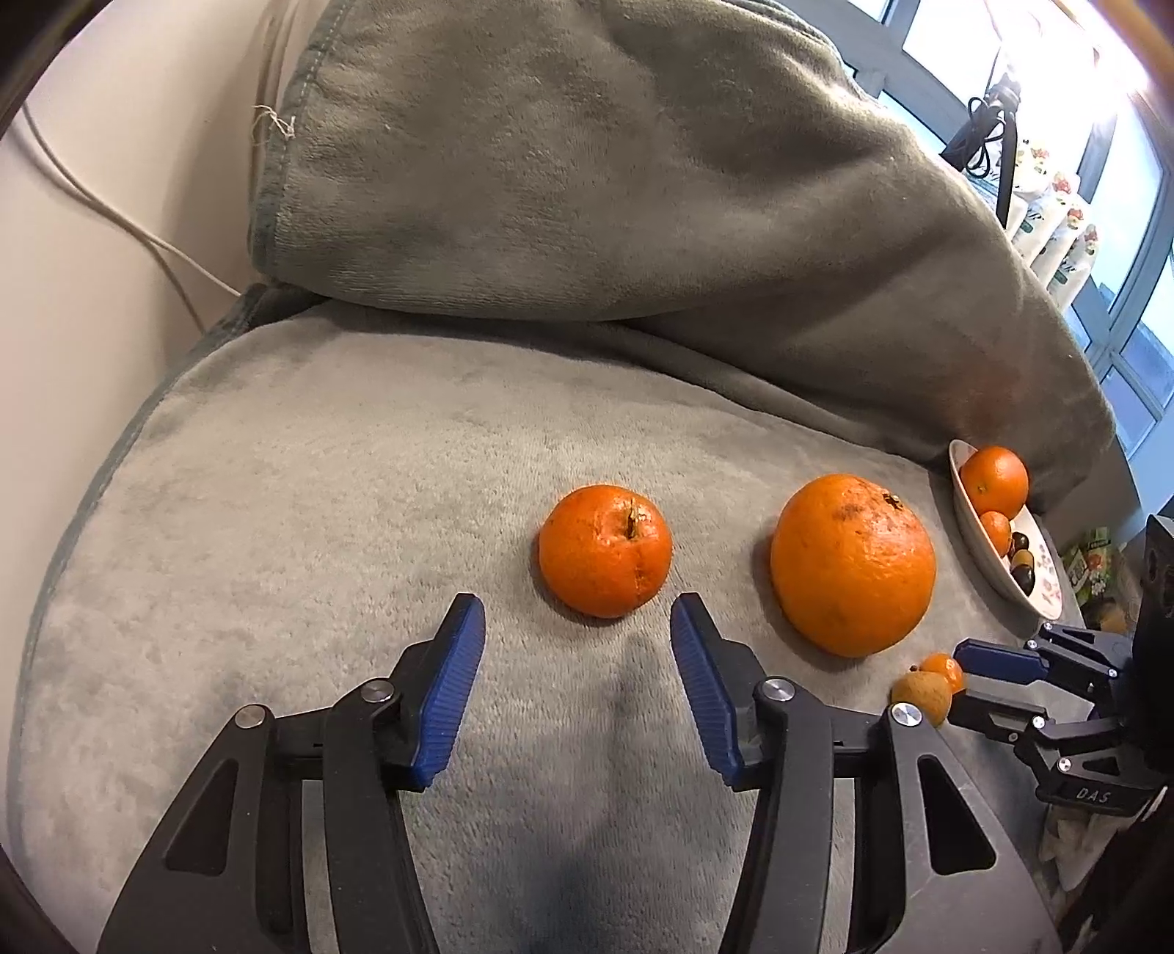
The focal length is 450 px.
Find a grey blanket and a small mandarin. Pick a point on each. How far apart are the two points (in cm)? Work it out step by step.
Grey blanket: pixel (293, 514), depth ≈ 12.7 cm
Small mandarin: pixel (606, 550), depth ≈ 12.5 cm
Offset in the image plane ≈ 10.2 cm
Depth offset = 12.7 - 12.5 = 0.2 cm
Total distance = sqrt(offset in the image plane^2 + depth offset^2) = sqrt(10.2^2 + 0.2^2) = 10.2 cm
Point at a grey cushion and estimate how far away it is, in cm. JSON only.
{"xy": [587, 146], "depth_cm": 15.0}
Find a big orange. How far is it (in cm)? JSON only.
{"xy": [851, 566], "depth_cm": 12.8}
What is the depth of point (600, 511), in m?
0.129
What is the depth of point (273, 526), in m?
0.121
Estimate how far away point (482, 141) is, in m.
0.146
